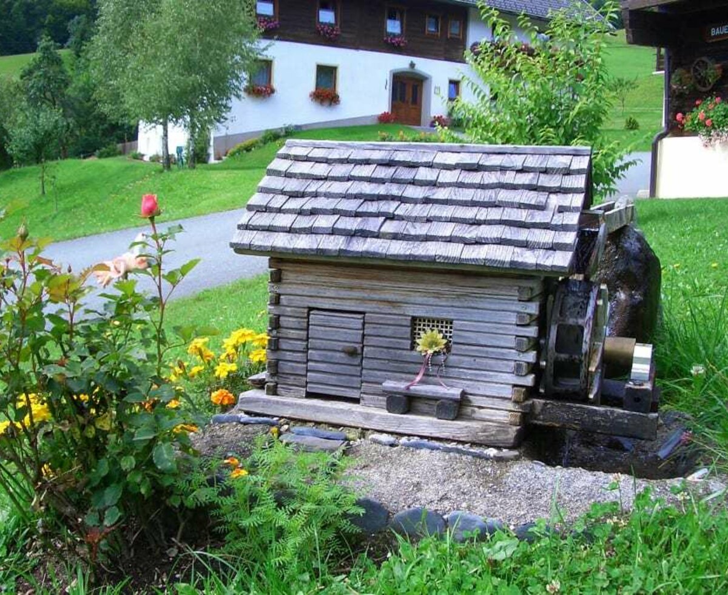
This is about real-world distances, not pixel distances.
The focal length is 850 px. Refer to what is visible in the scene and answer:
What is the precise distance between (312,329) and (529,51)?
28422 millimetres

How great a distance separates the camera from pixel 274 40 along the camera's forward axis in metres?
32.3

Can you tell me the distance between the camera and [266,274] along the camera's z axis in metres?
12.2

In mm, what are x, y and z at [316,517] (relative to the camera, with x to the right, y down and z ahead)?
(-193, 893, 3461)

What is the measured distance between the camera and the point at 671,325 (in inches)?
225

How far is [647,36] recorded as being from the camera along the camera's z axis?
14.5 m

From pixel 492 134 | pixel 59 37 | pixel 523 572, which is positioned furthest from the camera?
pixel 59 37

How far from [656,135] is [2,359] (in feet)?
47.7

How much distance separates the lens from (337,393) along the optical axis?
4766 mm

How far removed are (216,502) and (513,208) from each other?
2027 mm

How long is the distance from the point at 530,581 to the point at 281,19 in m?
31.7

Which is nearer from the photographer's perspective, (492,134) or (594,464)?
(594,464)

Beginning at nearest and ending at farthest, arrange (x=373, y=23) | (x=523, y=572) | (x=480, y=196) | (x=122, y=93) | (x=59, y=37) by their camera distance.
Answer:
1. (x=523, y=572)
2. (x=480, y=196)
3. (x=122, y=93)
4. (x=373, y=23)
5. (x=59, y=37)

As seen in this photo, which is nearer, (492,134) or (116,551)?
(116,551)

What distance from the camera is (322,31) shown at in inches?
1302

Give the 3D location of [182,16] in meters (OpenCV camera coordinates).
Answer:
(-5.34, -8.24, 25.03)

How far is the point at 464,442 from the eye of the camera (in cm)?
441

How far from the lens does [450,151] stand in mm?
4707

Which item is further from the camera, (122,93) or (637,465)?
(122,93)

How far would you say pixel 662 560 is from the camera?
3.13 meters

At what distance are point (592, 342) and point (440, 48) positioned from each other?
34.4 metres

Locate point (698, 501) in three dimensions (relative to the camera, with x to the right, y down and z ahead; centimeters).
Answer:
(141, 86, 360)

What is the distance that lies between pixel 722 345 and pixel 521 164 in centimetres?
187
